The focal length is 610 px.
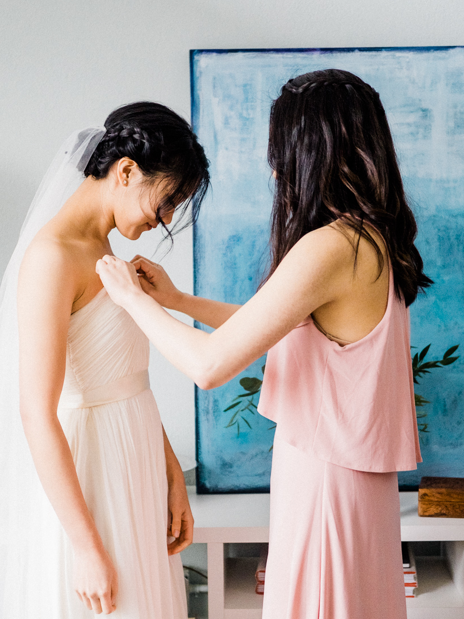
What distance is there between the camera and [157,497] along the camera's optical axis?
1216 mm

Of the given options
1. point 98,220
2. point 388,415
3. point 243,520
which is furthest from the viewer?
point 243,520

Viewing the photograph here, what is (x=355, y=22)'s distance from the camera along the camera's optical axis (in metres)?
2.00

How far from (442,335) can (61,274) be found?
1.41 meters

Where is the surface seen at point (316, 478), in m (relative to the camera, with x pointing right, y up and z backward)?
(0.14, -0.29, -1.02)

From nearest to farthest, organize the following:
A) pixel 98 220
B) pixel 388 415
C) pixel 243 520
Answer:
pixel 388 415 < pixel 98 220 < pixel 243 520

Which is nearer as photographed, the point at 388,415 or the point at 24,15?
the point at 388,415

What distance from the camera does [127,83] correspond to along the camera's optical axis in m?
2.01

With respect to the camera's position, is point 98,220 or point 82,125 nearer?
point 98,220

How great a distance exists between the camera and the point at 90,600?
103 cm

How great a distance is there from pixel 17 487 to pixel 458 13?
1.92 meters

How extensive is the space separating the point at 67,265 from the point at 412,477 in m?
1.46

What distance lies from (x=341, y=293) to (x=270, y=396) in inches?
9.2

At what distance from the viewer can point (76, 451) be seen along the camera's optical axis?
1.13 metres

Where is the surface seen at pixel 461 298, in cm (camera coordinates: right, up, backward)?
(76, 4, -203)

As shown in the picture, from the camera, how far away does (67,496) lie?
1021 millimetres

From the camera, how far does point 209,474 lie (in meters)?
2.05

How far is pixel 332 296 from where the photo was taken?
96cm

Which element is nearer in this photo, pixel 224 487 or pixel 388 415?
pixel 388 415

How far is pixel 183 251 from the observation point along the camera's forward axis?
2045mm

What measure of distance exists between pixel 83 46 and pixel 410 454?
1.67m

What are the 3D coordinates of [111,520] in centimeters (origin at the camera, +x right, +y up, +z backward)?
(-22, -39, -110)

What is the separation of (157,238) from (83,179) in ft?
2.61
